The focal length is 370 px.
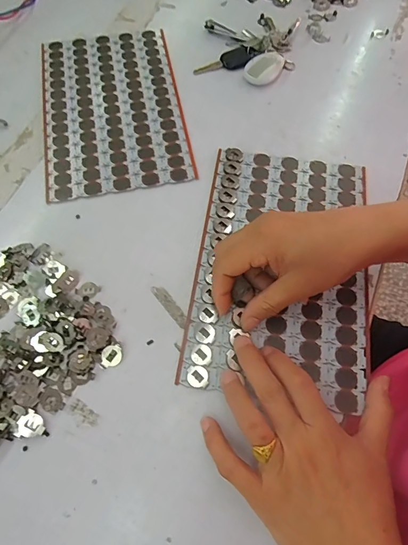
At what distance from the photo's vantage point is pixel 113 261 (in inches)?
13.63

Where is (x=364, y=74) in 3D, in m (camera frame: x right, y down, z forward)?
(0.197, -0.244, 0.454)

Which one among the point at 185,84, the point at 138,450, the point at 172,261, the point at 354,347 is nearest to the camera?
the point at 138,450

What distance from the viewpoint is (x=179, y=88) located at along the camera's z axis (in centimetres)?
44.1

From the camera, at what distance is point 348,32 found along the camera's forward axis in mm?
484

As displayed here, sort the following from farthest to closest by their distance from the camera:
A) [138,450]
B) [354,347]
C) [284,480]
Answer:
[354,347], [138,450], [284,480]

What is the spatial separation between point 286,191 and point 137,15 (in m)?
0.34

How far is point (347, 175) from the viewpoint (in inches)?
15.25

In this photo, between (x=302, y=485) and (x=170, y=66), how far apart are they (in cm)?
46.3

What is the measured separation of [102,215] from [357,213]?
9.25 inches

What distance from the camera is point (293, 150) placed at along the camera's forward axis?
1.327 ft

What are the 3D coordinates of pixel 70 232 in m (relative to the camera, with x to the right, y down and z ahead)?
(-0.131, -0.039, 0.360)

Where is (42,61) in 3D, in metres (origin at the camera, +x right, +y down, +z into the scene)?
(-0.202, -0.264, 0.462)

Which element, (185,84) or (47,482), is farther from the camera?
(185,84)

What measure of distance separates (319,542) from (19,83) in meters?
0.54

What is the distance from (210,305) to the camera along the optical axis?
32.5cm

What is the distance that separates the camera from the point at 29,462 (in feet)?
0.91

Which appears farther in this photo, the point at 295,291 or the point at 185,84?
the point at 185,84

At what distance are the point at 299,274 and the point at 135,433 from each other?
0.18 meters

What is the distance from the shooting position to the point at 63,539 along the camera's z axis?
0.838 feet

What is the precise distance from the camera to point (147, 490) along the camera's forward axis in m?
0.27

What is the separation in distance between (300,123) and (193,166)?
0.455 feet

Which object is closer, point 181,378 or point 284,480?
point 284,480
